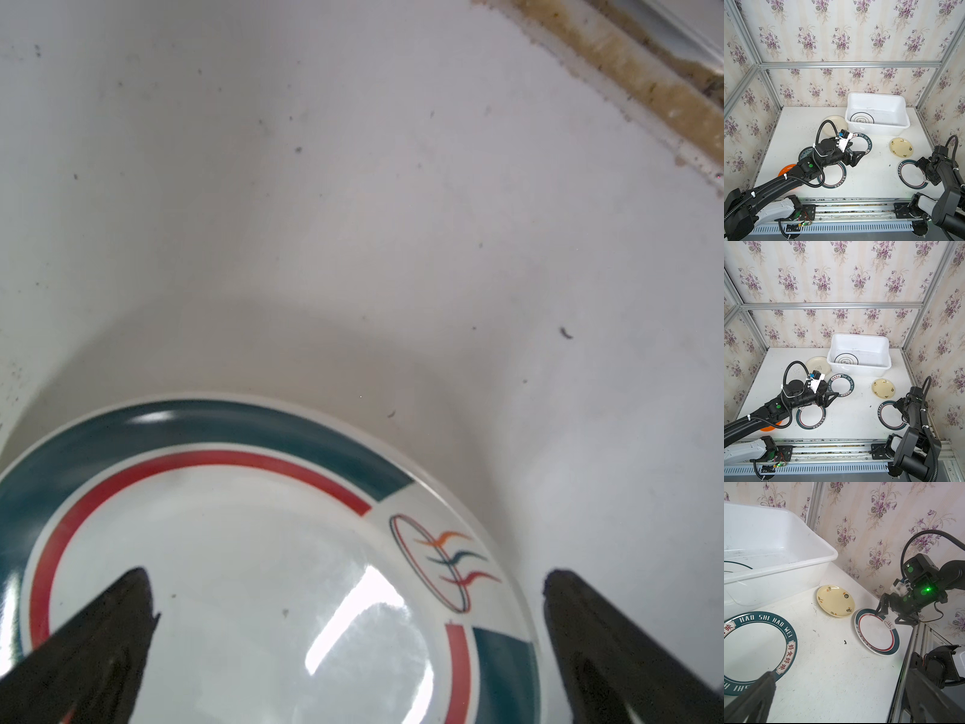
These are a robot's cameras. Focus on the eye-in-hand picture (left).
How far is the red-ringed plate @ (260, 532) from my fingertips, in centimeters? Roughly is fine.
around 4 centimeters
